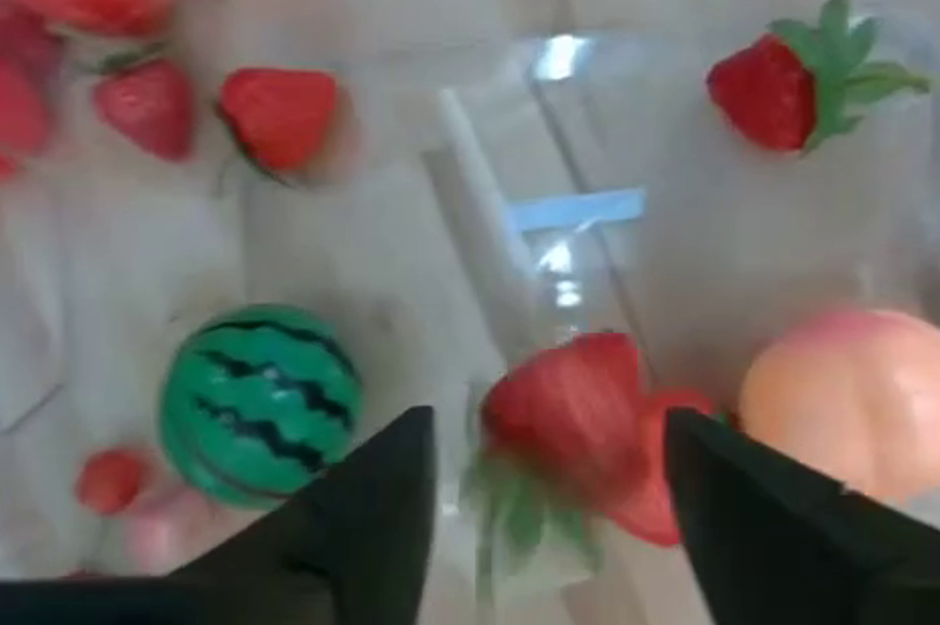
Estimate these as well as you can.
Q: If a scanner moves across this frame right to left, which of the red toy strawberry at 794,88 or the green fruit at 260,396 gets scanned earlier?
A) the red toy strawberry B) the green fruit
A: A
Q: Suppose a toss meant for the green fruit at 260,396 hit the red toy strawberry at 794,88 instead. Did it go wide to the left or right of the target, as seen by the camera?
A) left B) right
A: B
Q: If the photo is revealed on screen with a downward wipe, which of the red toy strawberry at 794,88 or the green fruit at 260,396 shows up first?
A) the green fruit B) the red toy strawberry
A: B
